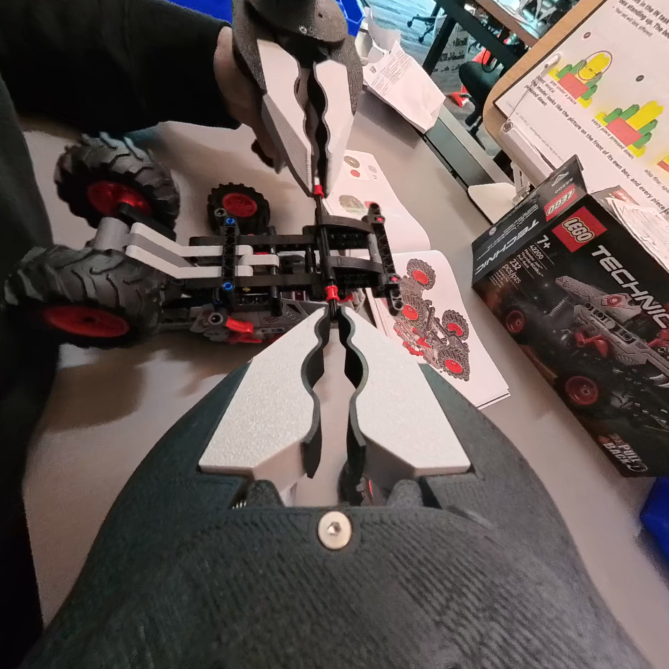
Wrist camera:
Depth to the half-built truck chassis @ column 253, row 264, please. 0.171 m
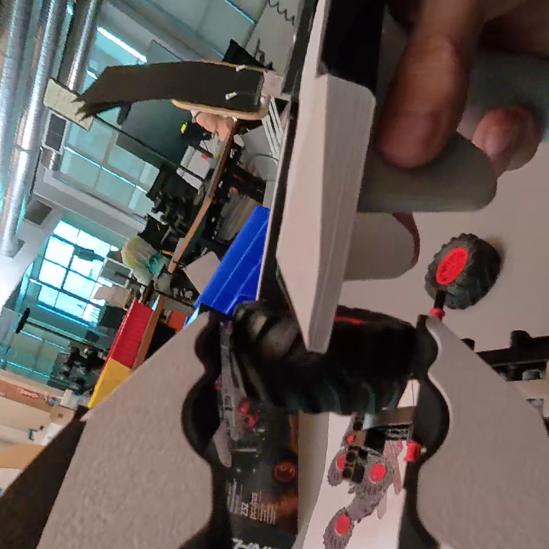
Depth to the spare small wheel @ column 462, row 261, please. 0.347 m
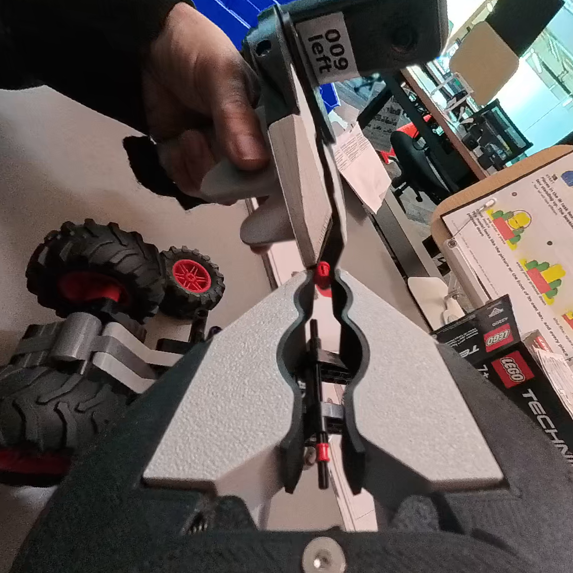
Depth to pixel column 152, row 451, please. 0.069 m
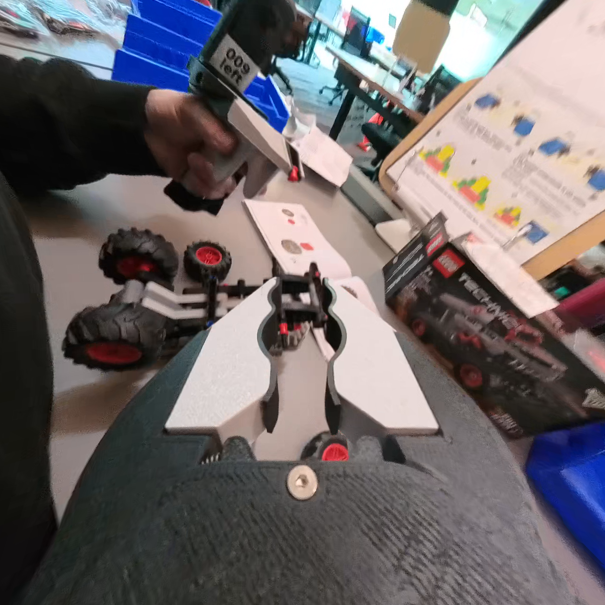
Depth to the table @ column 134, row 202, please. 0.351 m
